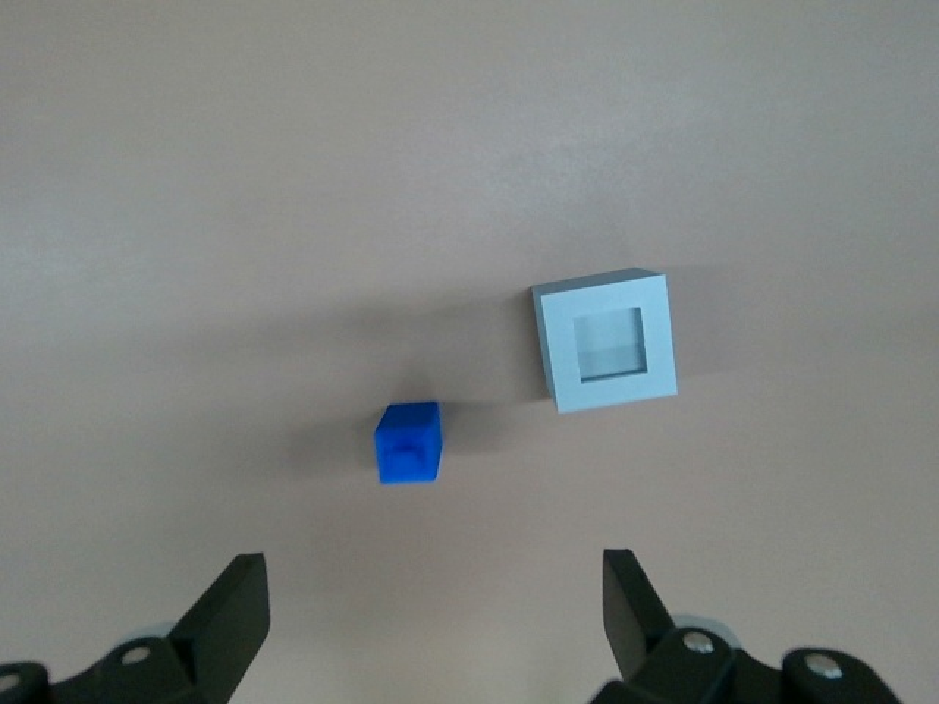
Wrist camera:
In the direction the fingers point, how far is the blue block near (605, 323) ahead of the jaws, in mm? Approximately 274mm.
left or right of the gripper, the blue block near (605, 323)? That's right.
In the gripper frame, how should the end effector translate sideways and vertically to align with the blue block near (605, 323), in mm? Shift 104mm to the right and 41mm up.
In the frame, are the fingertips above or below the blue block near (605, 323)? In the frame, the fingertips are below the blue block near (605, 323).
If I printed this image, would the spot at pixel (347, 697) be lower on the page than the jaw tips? Yes.
